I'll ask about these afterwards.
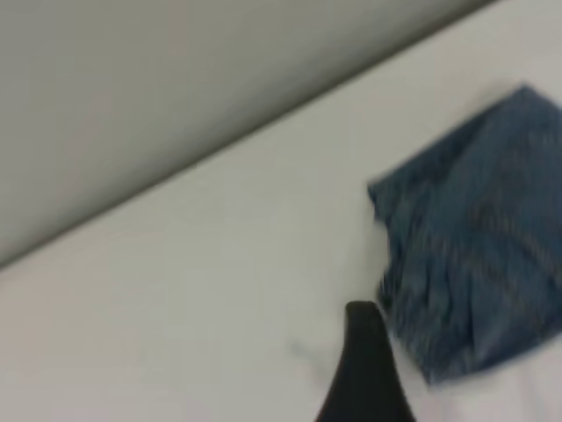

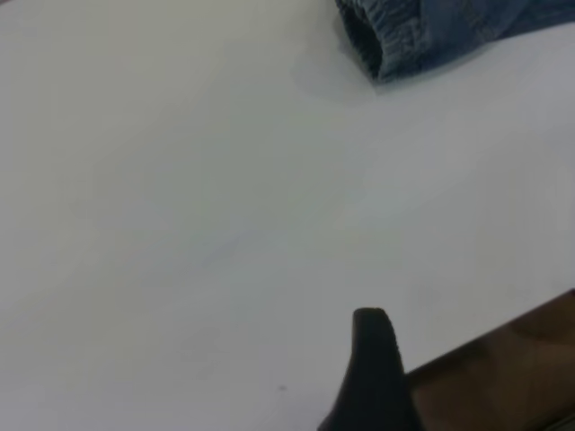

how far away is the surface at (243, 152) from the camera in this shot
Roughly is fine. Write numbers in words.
Five hundred ninety-two millimetres.
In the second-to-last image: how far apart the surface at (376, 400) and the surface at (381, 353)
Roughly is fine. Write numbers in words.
Sixteen millimetres.
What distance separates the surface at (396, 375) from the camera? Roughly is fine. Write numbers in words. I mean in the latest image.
Ninety-eight millimetres.
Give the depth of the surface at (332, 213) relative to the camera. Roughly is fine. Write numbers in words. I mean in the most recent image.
Five hundred seventy millimetres.
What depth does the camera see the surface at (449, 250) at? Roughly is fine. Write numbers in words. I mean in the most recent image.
Five hundred fifty-one millimetres.
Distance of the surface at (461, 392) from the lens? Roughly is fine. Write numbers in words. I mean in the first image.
Four hundred eighty-three millimetres.
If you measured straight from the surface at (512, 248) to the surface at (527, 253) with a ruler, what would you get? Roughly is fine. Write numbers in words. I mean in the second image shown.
Fifteen millimetres.
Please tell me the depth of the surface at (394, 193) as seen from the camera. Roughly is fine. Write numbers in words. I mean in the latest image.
Five hundred seventy-two millimetres.
